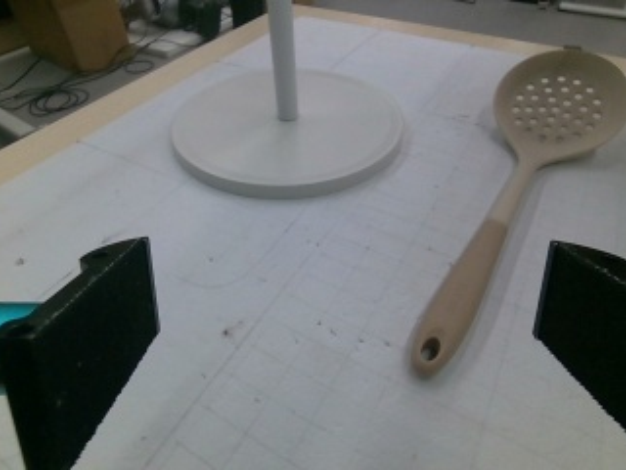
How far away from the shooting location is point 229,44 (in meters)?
0.553

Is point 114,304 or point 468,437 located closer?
point 114,304

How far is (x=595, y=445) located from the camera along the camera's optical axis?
0.198 m

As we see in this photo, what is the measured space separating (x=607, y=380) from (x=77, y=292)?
0.093 m

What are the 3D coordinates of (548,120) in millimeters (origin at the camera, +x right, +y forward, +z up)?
(203, 368, 99)

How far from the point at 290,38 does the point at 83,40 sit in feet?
6.901

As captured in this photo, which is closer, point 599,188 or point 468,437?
point 468,437

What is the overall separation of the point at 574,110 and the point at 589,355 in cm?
35.2

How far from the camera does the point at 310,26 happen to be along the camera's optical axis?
600 mm

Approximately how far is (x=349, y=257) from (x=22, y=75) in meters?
2.435

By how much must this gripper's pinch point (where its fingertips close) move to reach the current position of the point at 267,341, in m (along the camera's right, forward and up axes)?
(-0.033, 0.123, -0.052)

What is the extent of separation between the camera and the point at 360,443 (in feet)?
0.650

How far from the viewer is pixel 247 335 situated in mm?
239

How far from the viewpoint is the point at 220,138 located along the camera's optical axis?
36.5 centimetres

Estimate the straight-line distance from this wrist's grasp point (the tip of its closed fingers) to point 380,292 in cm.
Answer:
15.4

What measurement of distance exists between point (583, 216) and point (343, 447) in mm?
243

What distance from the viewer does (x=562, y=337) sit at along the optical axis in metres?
0.088

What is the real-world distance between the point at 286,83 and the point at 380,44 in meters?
0.250

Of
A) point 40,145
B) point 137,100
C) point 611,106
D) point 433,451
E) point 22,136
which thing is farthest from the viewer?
point 22,136

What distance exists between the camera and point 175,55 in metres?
2.157

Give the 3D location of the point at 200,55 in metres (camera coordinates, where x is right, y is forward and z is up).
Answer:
(-0.141, 0.525, 0.223)

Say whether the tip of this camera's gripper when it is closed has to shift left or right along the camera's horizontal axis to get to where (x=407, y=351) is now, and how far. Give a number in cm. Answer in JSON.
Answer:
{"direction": "right", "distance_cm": 4.5}

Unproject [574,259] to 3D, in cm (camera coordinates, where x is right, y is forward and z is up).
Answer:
(5.0, 8.2, -0.5)

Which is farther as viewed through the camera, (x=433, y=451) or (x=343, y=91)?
(x=343, y=91)

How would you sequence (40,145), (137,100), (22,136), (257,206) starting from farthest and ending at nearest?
1. (22,136)
2. (137,100)
3. (40,145)
4. (257,206)

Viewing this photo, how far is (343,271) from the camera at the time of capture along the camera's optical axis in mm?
273

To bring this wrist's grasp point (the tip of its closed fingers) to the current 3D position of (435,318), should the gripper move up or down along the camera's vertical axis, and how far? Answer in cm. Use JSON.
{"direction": "down", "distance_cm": 3.7}
